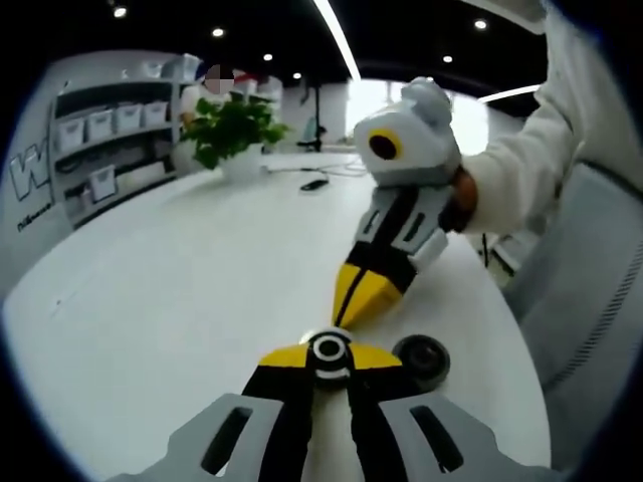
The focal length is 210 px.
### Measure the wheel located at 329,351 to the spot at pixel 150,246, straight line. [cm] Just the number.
33.8

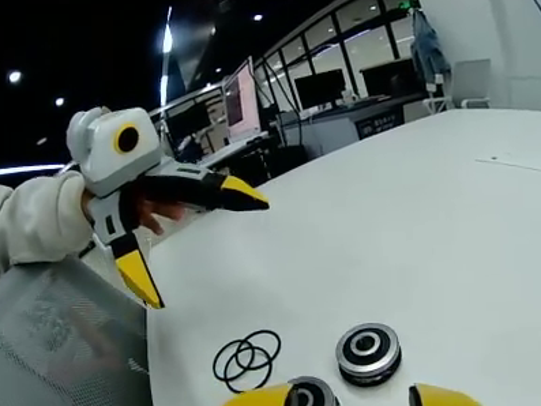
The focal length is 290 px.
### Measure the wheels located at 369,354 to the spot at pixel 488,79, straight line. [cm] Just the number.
243.4

